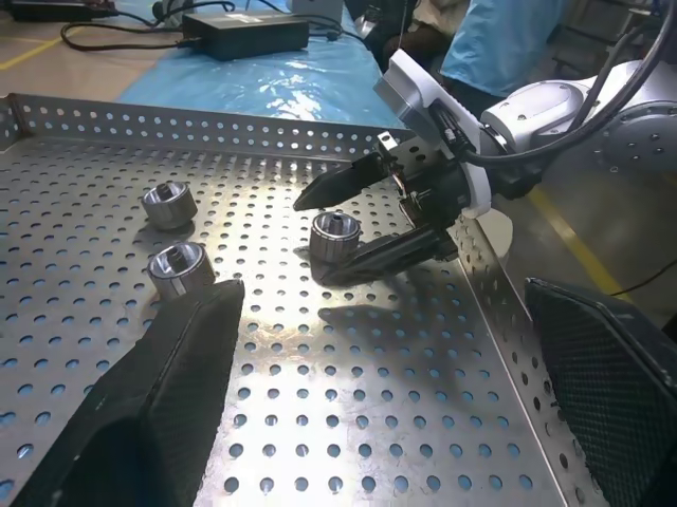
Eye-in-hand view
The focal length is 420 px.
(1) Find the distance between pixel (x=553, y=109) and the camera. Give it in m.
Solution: Maybe 0.263 m.
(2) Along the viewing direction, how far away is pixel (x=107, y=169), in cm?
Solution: It's roughly 36.6 cm from the lens.
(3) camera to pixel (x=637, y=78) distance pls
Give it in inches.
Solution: Maybe 7.8 in.
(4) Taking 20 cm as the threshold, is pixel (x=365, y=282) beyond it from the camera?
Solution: Yes
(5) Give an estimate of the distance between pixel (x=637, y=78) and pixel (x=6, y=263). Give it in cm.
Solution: ~37.5 cm
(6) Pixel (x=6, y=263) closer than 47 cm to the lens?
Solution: Yes
